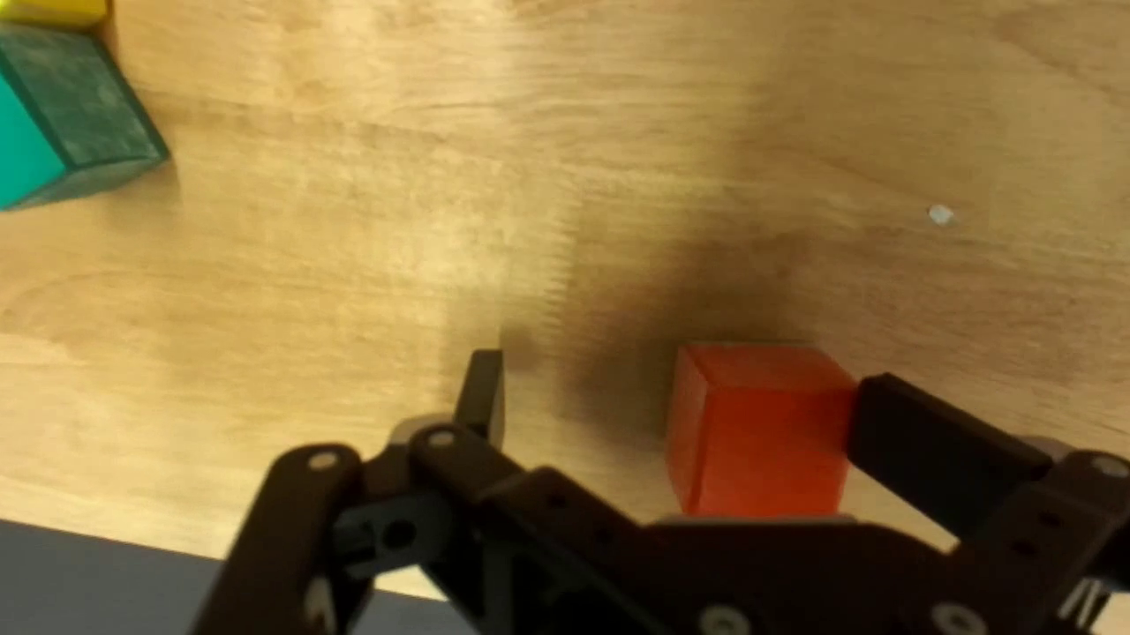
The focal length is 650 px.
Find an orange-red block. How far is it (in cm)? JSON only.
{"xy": [763, 399], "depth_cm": 14.1}
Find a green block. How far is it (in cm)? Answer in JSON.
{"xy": [80, 138], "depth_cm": 14.2}
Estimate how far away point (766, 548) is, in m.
0.090
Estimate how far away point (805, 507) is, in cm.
15.0
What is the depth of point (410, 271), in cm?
17.3
